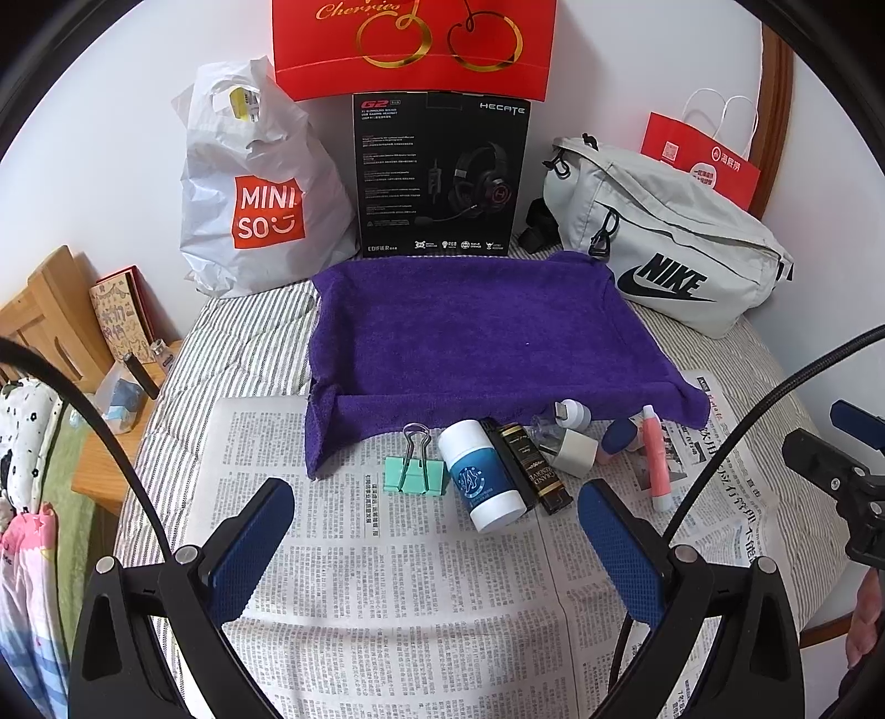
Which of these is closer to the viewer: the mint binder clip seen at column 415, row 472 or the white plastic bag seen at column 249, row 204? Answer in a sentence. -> The mint binder clip is the nearer one.
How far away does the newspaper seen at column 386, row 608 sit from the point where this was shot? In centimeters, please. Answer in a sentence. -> The camera is 18.0 cm from the newspaper seen at column 386, row 608.
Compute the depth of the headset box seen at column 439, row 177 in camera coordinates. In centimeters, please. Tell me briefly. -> Looks like 36.6 cm.
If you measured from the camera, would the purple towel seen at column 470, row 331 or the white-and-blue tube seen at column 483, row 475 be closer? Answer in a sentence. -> The closer one is the white-and-blue tube.
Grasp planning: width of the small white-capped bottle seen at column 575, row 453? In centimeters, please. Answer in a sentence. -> It's about 3.1 cm across.
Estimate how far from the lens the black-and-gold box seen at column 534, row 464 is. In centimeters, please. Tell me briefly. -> Somewhere near 24.3 cm.
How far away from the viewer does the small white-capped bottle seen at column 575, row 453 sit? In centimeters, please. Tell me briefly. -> Looks like 23.5 cm.
